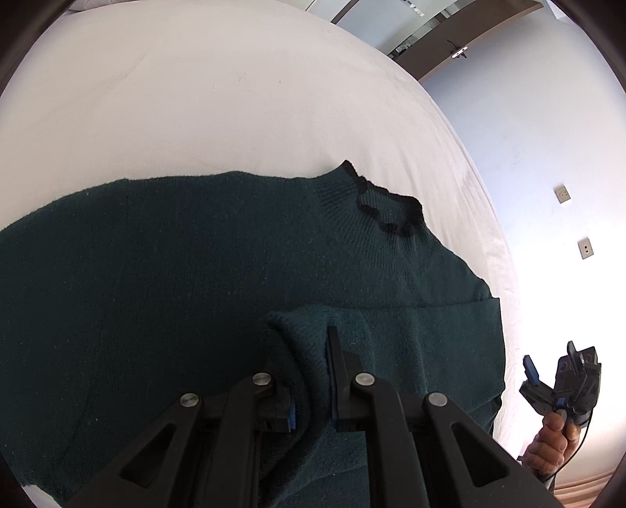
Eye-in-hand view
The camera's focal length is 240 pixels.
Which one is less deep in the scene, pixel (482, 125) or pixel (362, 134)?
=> Pixel (362, 134).
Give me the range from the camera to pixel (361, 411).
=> 6.4 cm.
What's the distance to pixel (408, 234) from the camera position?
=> 20.4 cm.
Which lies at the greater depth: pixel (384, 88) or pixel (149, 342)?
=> Pixel (384, 88).
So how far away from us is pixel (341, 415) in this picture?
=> 6.2 cm.
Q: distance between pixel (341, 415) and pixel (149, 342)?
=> 8.3 cm.
